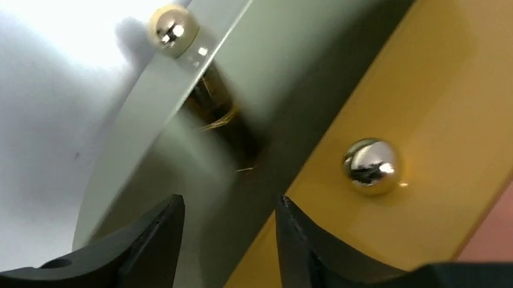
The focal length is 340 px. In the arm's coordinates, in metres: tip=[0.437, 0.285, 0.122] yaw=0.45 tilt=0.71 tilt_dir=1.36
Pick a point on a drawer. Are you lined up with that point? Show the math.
Drawer: pixel (439, 94)
Spot straight below the gripper: (164, 142)
Offset right in the image ≈ 0.079 m
Offset up in the image ≈ 0.048 m
Image right, in the arm's axes = (cos(yaw), sin(yaw)) = (cos(0.45), sin(0.45)) = (0.900, 0.435)
Image up, in the arm's axes = (-sin(yaw), cos(yaw)) = (-0.435, 0.900)
Move = offset right × image right + offset up × image up = 0.079 × (0.900, 0.435) + 0.048 × (-0.435, 0.900) = (0.050, 0.078) m
Goal = tip + move = (0.437, 0.285) + (0.050, 0.078) = (0.487, 0.363) m
Distance to move = √(0.050² + 0.078²) = 0.093 m
Lined up (within 0.02 m)? 0.093 ≥ 0.02, so no
